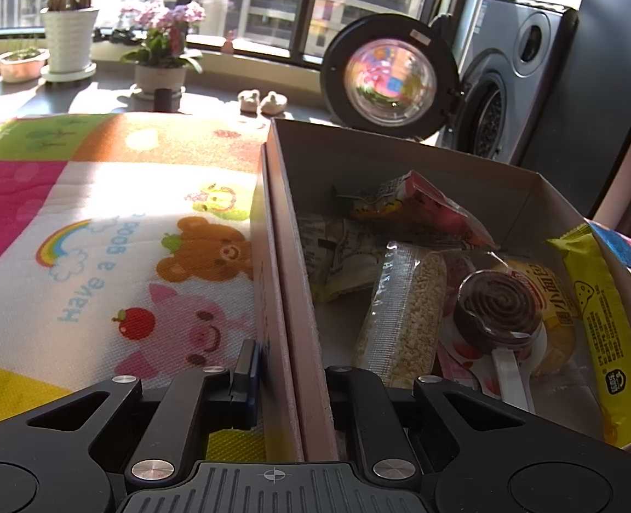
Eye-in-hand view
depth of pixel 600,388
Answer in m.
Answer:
It's 0.169 metres away.
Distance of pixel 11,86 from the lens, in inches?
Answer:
Somewhere near 64.7 inches.
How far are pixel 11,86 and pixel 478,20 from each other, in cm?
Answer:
I'd say 228.9 centimetres.
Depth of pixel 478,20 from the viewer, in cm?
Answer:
About 118.6 centimetres from the camera.
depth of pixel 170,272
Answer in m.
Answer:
Somewhere near 0.195 metres.
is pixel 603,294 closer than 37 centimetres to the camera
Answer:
Yes
